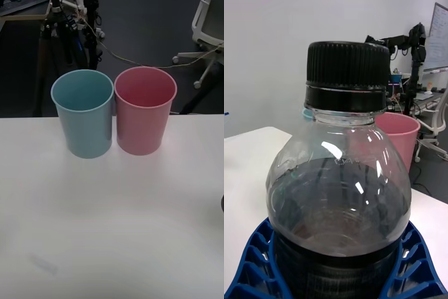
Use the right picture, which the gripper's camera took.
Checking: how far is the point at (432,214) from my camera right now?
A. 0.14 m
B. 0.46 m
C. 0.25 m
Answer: B
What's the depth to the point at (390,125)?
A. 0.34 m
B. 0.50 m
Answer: B
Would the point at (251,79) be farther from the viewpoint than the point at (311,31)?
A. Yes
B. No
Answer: B
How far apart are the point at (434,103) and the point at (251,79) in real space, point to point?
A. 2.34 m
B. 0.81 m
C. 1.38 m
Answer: A
